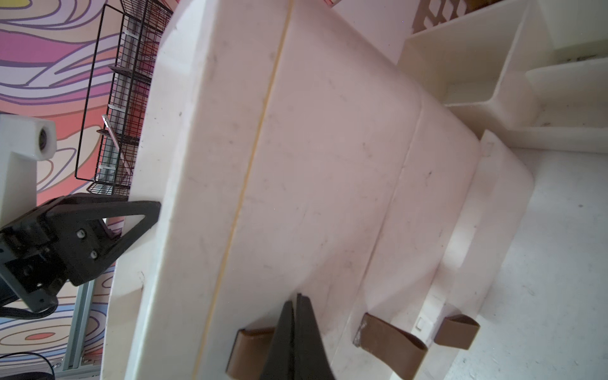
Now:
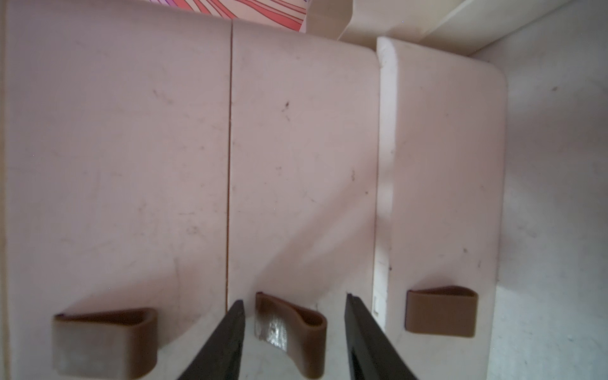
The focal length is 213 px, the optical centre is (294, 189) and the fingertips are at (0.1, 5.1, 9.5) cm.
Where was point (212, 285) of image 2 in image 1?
[344, 308]
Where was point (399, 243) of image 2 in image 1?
[455, 288]
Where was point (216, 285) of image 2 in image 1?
[346, 308]
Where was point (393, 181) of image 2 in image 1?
[468, 245]
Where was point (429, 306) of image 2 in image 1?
[453, 329]
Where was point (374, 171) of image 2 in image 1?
[451, 231]
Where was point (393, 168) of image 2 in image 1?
[472, 237]
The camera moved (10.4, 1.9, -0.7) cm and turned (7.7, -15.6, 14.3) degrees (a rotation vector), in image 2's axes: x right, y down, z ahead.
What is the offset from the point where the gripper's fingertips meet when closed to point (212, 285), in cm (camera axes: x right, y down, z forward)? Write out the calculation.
In image 1: (344, 308)
Lens distortion: small
Corrected for the turn = (344, 308) rotated by (-7.7, 15.6, -14.3) degrees = (460, 341)
Shift in x = 460 - 212 = 248 px
Pixels from centre = 460 - 294 = 166 px
Depth = (focal length × move right - pixels from centre × move ahead) / shift = (213 × 10.4 - 166 × (-0.7)) / 248 = (2215.2 - (-116.2)) / 248 = 2331.4 / 248 = 9.4 cm
Right of the camera ≈ -3.6 cm
Down from the camera ≈ 4.0 cm
Offset = (right, down, depth) - fingertips = (-3.6, 4.0, 9.4) - (0.1, 5.1, 9.5) = (-3.7, -1.1, -0.1) cm
Is that point where the fingertips would close? maybe
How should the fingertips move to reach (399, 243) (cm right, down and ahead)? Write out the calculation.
In image 1: (455, 288)
Lens distortion: small
Corrected for the turn = (455, 288) rotated by (-7.7, 15.6, -14.3) degrees = (631, 296)
Shift in x = 631 - 399 = 232 px
Pixels from centre = 631 - 294 = 337 px
Depth = (focal length × move right - pixels from centre × move ahead) / shift = (213 × 10.4 - 337 × (-0.7)) / 232 = (2215.2 - (-235.9)) / 232 = 2451.1 / 232 = 10.6 cm
Right of the camera ≈ 5.2 cm
Down from the camera ≈ 2.5 cm
Offset = (right, down, depth) - fingertips = (5.2, 2.5, 10.6) - (0.1, 5.1, 9.5) = (5.1, -2.6, 1.1) cm
Is that point where the fingertips would close? no
